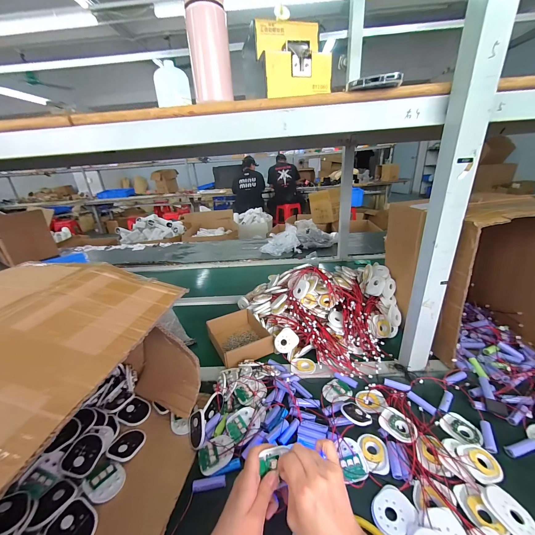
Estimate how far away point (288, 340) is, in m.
0.601
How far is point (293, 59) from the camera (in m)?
0.413
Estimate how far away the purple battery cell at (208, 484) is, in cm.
38.3
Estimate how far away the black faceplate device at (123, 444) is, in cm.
43.2
